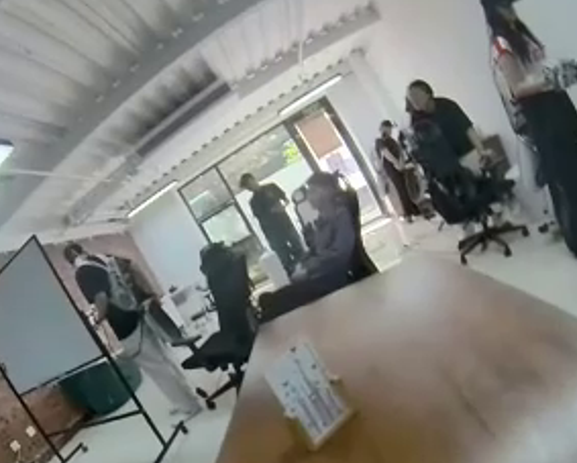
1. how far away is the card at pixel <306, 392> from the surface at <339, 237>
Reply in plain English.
Best guess: 1.68 metres.
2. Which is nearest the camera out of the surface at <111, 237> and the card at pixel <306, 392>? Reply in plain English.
It looks like the card at pixel <306, 392> is nearer.
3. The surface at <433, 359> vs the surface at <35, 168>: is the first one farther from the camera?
no
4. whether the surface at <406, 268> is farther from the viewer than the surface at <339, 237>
no
